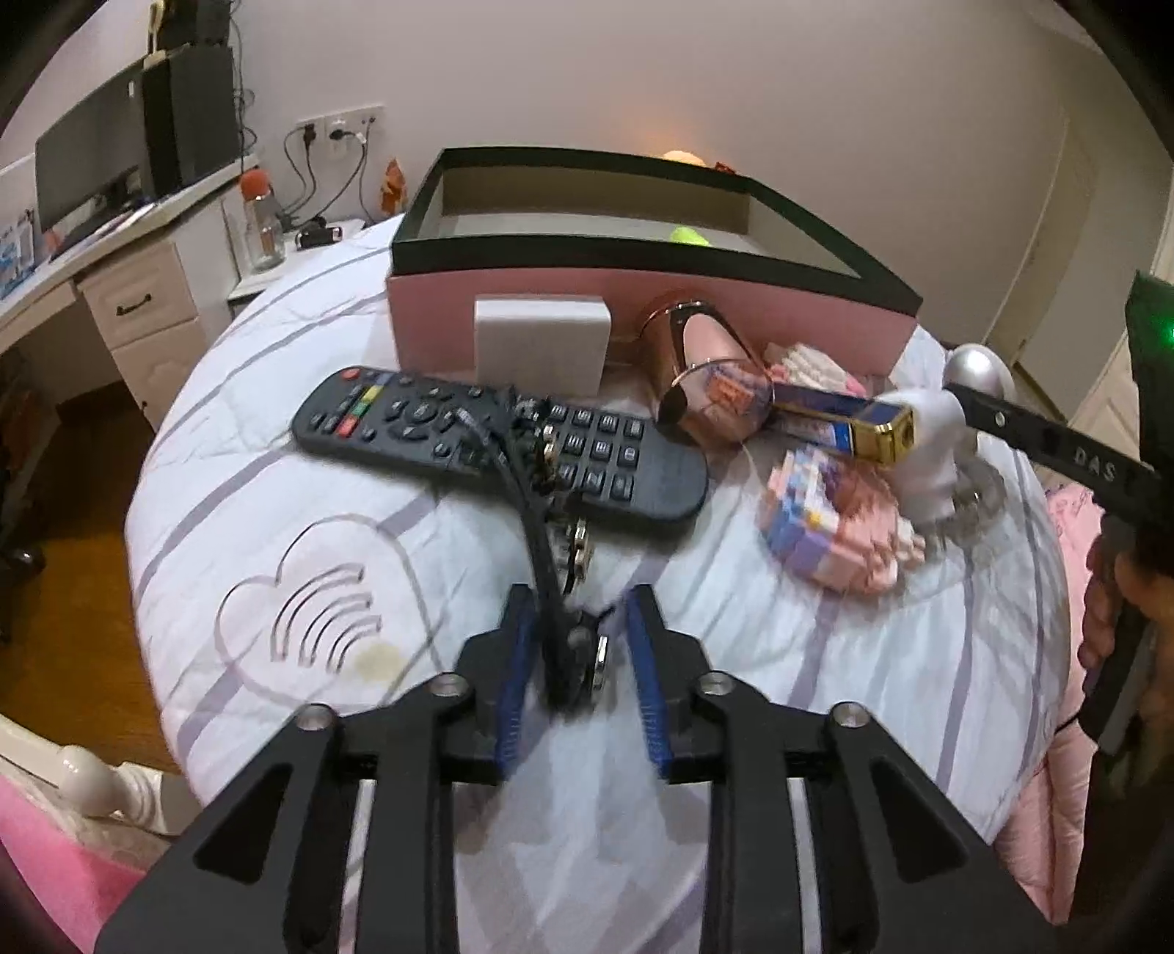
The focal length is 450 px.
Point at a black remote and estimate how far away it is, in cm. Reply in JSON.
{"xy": [642, 481], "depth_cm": 13.5}
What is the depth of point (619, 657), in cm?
11.0
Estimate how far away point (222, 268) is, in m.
0.70
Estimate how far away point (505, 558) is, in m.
0.12
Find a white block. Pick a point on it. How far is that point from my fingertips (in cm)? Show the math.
Where the fingertips would meet: pixel (574, 600), depth ≈ 13.1 cm
White block: pixel (540, 346), depth ≈ 15.6 cm
Forward = object depth - fingertip depth = 15.6 - 13.1 = 2.5 cm
Right of the fingertips ≈ -1.2 cm
Down from the fingertips ≈ -8.4 cm
Distance = √(forward² + right² + down²) = √(2.5² + (-1.2)² + (-8.4)²) = 8.8 cm
